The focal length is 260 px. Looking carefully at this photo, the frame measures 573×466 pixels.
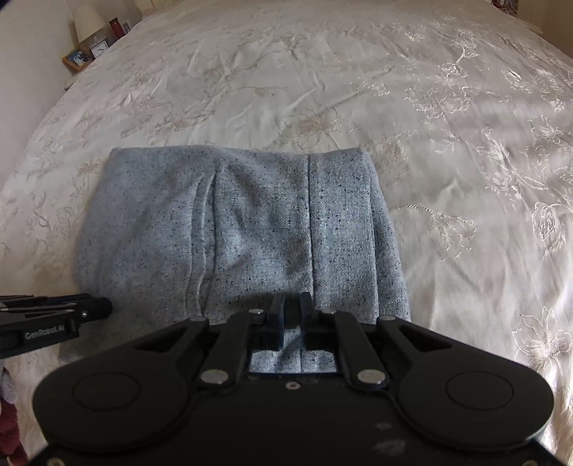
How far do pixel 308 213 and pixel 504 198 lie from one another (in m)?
0.200

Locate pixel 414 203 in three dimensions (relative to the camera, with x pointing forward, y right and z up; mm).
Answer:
(209, 102, 27)

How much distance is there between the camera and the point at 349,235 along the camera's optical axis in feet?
0.537

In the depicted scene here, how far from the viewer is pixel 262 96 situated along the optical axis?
0.311 m

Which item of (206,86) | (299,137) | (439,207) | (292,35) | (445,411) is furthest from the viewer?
(292,35)

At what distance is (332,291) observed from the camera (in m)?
0.154

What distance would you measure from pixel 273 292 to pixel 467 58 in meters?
0.515

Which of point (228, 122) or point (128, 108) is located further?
point (128, 108)

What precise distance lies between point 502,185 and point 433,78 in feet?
0.660

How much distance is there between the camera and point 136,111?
0.370m

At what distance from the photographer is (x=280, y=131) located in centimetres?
27.2

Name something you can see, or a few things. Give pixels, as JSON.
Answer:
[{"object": "lamp", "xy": [87, 21]}]

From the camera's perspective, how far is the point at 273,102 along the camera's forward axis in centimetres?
30.1

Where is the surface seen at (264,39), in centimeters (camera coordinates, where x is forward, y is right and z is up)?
(42.8, -5.7, 38.9)

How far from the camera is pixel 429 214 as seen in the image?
20.1 cm

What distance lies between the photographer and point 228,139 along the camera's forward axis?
27.9 centimetres

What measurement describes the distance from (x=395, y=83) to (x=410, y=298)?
0.282m
